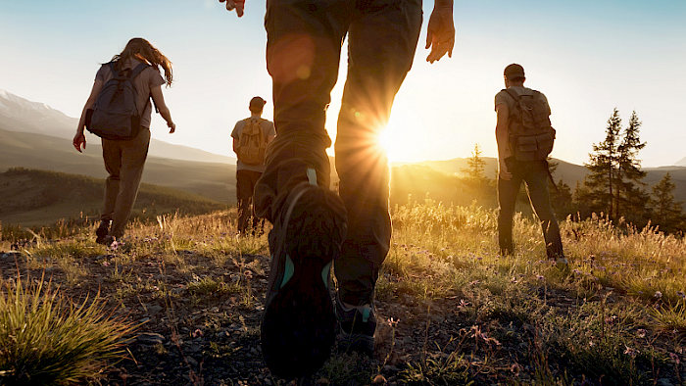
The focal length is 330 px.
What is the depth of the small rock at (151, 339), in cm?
153.8
